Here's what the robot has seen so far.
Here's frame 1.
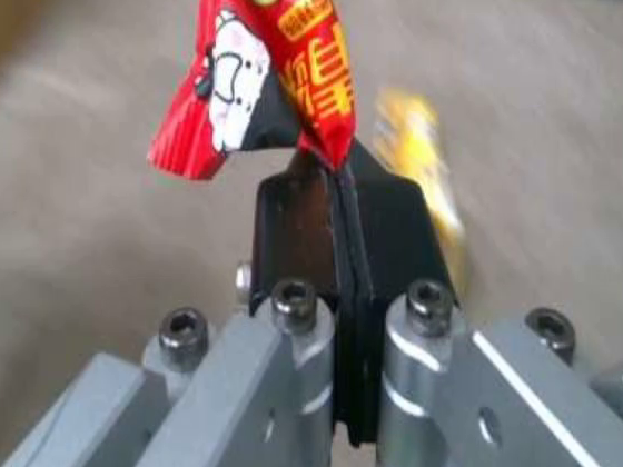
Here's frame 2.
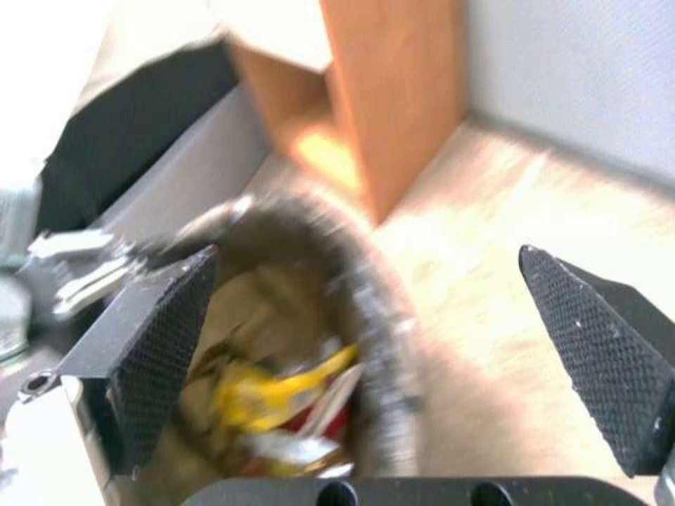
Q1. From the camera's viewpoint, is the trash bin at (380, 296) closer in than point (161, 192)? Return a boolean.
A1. true

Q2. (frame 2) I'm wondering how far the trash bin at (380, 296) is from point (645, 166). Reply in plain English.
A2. It comes to 569 millimetres.

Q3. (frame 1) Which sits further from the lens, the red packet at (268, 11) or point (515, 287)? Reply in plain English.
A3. Looks like point (515, 287).

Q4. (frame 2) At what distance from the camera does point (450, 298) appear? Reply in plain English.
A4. Around 600 millimetres.

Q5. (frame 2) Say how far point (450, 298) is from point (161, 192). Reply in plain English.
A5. It's about 662 millimetres.

